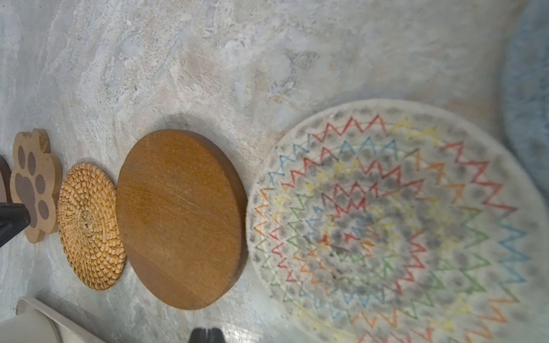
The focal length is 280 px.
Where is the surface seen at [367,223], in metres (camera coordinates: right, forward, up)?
(0.036, 0.128, -0.021)

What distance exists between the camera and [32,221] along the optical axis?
0.853ft

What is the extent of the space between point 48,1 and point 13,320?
314mm

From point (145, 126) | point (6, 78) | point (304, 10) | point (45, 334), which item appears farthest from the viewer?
point (6, 78)

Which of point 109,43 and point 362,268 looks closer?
point 362,268

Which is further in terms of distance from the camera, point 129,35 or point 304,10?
point 129,35

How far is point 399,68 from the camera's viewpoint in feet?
0.416

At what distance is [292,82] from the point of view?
143 millimetres

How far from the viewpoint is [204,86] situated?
0.163 meters

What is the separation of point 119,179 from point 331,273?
0.491 ft

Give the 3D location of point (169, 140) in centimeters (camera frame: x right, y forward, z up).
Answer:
(-6.4, 16.2, 1.8)

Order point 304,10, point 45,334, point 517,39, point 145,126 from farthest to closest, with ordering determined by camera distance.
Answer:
point 45,334, point 145,126, point 304,10, point 517,39

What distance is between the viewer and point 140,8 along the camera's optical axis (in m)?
0.180

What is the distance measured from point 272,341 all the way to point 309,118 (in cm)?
11.4

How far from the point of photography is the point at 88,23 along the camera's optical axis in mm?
204

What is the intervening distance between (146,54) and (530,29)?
7.12 inches

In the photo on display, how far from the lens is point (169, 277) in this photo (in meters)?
0.171

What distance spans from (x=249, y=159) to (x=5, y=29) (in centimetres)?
35.0

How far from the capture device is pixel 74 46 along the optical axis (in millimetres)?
214

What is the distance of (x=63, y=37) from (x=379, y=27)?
0.253 meters

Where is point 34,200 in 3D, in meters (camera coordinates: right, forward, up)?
(-0.260, 0.253, -0.029)

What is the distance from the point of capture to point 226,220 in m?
0.151

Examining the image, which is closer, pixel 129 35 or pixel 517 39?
pixel 517 39
